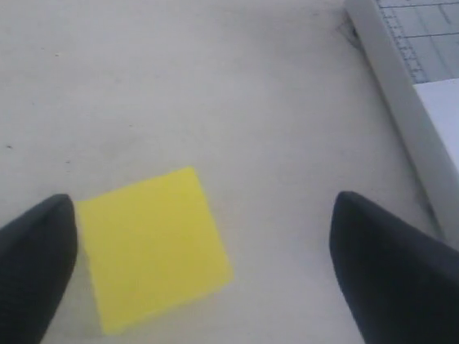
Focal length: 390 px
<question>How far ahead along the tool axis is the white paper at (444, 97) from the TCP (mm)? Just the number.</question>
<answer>159</answer>
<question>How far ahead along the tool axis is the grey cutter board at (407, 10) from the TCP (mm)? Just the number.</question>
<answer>220</answer>
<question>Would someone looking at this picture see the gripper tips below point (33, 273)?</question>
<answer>No.</answer>
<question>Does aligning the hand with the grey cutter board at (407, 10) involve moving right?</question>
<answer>Yes.</answer>
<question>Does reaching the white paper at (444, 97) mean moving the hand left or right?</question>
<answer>right</answer>
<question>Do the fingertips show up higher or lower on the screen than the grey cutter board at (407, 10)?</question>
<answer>Lower.</answer>
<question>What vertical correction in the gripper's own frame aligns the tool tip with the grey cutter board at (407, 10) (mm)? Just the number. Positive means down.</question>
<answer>-49</answer>
